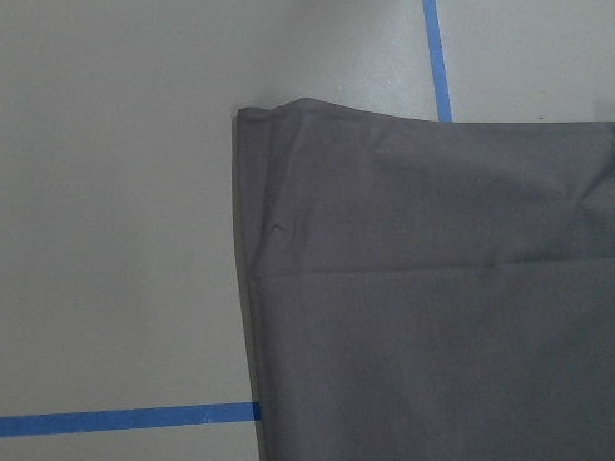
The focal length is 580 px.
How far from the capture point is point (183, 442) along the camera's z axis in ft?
1.006

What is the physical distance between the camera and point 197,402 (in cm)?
31.4

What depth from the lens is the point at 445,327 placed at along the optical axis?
357mm

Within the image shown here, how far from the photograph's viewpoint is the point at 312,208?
1.182 feet

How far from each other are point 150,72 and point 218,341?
0.173 m

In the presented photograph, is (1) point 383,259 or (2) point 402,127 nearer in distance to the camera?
(1) point 383,259

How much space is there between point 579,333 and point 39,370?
0.324 m

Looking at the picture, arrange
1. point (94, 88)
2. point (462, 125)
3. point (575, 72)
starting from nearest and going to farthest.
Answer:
point (94, 88) < point (462, 125) < point (575, 72)

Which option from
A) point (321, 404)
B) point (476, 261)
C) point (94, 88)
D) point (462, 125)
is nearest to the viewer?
point (321, 404)

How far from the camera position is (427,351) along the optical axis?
13.80 inches

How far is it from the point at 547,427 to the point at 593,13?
31.6cm

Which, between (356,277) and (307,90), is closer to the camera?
(356,277)

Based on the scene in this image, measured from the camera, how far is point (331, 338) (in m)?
0.338

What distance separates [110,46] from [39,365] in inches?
7.71

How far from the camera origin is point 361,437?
1.073 ft

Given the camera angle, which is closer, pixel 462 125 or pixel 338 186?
pixel 338 186

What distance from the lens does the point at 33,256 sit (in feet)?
1.040

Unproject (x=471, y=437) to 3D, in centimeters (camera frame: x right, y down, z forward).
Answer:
(9.6, 12.2, 34.2)

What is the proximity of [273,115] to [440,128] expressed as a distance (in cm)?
11.5

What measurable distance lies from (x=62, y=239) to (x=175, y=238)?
63mm

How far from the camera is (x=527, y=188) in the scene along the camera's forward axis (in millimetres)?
401

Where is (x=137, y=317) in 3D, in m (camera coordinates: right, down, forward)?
(-0.095, 0.048, 0.320)

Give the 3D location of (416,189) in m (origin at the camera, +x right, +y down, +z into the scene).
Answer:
(0.071, -0.026, 0.382)
